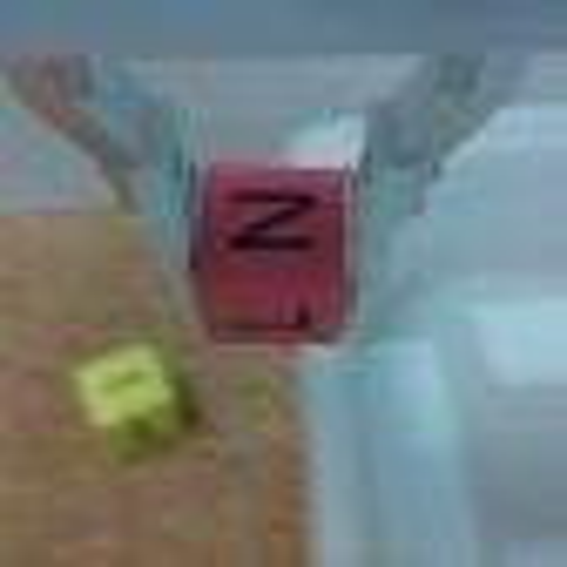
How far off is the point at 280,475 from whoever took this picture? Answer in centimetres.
about 32.6 centimetres
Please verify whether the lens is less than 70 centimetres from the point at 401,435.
yes
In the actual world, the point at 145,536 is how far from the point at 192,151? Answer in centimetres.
about 21.7 centimetres
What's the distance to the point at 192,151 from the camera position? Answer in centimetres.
about 41.9 centimetres
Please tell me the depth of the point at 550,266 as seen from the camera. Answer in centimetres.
about 38.5 centimetres
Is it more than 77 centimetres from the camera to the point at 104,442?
no
